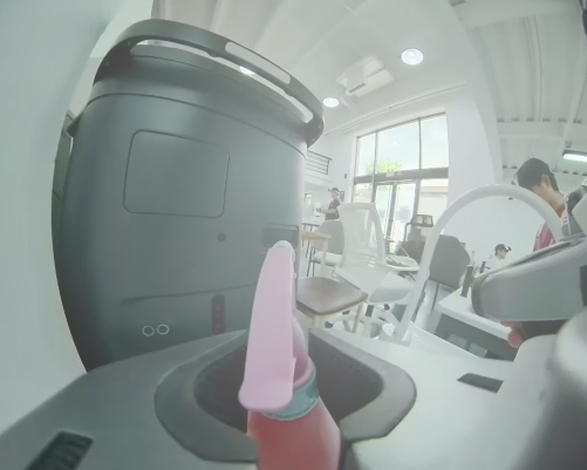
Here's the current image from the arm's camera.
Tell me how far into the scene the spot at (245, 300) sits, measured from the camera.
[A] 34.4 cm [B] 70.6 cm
A
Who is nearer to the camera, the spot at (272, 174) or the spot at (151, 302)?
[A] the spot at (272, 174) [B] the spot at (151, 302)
B
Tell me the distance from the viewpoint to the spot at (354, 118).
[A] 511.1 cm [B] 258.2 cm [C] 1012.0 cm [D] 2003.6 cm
A
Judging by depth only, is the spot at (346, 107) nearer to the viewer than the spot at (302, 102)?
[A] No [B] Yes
A
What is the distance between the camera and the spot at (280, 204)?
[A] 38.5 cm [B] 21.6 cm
A
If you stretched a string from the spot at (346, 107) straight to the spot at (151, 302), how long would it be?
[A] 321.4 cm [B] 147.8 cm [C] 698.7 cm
C
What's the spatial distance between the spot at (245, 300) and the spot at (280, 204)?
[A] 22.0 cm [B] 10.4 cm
A
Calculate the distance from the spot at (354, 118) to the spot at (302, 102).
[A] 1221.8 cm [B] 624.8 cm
B
